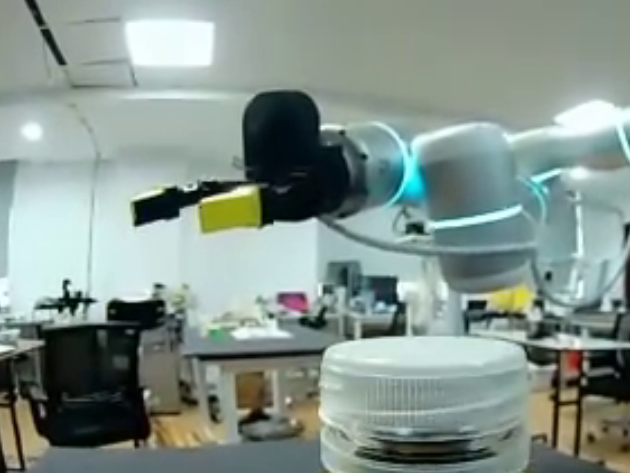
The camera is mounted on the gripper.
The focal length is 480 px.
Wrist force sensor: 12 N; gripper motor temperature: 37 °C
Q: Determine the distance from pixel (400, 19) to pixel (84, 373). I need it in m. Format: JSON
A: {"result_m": 1.94}
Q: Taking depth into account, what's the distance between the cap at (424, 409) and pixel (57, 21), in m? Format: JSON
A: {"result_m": 2.34}
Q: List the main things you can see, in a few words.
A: Robot arm, gripper, ridged lidded container, desks, chairs, ceiling lights
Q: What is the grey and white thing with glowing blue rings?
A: It is a robot arm.
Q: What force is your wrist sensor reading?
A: 12 N
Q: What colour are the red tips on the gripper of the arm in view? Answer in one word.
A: Yellow
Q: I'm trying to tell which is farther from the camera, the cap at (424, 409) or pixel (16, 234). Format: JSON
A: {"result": "pixel (16, 234)"}
